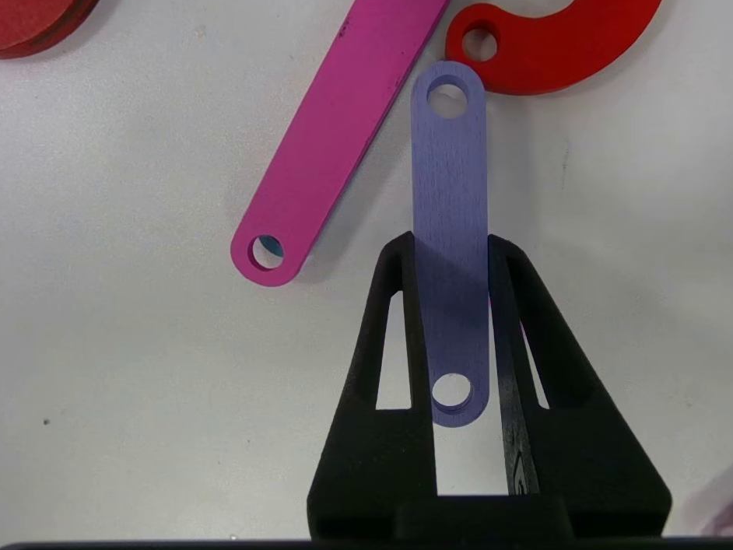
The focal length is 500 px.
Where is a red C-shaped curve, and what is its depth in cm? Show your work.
Position in the image: (552, 47)
Endpoints: (445, 55), (641, 35)
Size in the image = √((641 - 445)² + (55 - 35)²) = 197 px
Real size ≈ 5.1 cm
Distance = focal length × real size / size in the image = 500 × 5.1 / 197 = 12.9 cm
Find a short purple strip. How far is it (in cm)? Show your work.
Position in the image: (450, 171)
Endpoints: (447, 60), (454, 426)
Size in the image = √((454 - 447)² + (426 - 60)²) = 366 px
Real size ≈ 8.8 cm
Distance = focal length × real size / size in the image = 500 × 8.8 / 366 = 12.0 cm
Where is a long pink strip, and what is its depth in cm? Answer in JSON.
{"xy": [341, 126], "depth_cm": 13.2}
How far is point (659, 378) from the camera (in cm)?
15.2
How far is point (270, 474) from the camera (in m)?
0.159
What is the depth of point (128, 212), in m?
0.145
